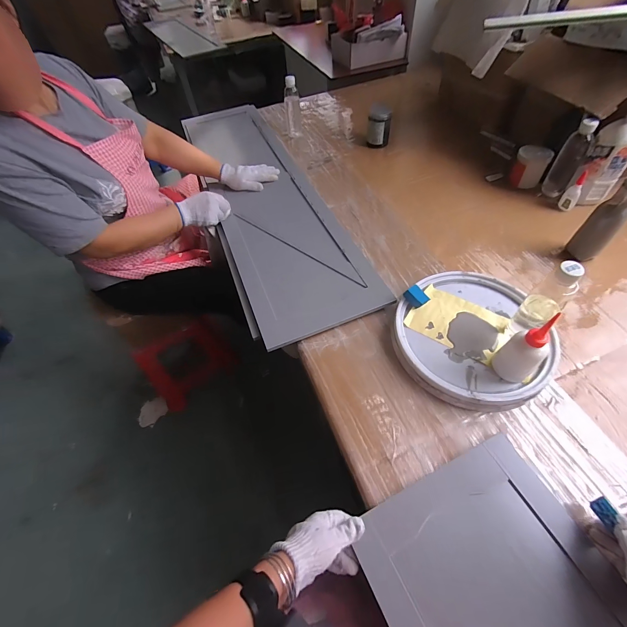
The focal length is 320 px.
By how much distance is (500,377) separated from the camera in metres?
0.587

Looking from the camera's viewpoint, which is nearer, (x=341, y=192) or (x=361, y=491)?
(x=361, y=491)

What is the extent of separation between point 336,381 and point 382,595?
0.314 meters

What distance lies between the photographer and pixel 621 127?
76.0 centimetres

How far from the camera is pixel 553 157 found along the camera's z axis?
0.888 metres

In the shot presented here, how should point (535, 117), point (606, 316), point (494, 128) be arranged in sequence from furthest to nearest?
point (494, 128)
point (535, 117)
point (606, 316)

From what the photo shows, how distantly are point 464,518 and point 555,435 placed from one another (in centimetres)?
22.5

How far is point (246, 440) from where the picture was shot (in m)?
1.437

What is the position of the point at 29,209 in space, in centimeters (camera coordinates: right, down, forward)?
(-57.4, -21.0, 64.3)

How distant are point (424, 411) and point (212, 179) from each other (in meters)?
0.944

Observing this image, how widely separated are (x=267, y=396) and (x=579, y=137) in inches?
54.72

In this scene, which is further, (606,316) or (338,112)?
(338,112)

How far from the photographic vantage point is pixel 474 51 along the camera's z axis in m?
1.048

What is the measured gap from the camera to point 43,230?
681 mm

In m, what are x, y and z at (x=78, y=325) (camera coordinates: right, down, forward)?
(-1.079, 0.055, 1.461)

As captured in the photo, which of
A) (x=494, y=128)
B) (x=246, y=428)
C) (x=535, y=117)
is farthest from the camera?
(x=246, y=428)

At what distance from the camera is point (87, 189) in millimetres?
694

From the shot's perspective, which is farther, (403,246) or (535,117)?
(535,117)

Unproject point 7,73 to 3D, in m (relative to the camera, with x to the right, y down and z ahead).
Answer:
(-0.520, -0.408, 0.541)

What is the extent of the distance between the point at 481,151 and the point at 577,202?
431 millimetres

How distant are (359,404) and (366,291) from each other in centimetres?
26.0

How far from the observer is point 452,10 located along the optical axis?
107.7cm

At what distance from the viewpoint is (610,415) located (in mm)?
554
